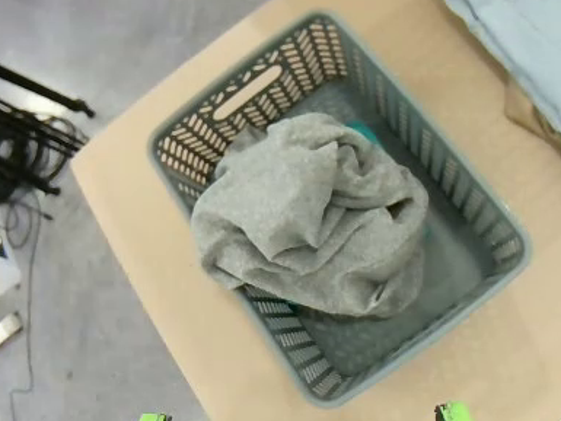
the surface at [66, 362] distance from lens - 150.7 cm.
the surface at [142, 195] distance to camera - 60.5 cm.
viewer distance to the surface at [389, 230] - 43.1 cm.
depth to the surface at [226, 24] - 152.0 cm.
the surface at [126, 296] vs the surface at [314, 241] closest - The surface at [314, 241].
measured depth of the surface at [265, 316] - 44.2 cm.
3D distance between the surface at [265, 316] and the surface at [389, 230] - 12.6 cm.
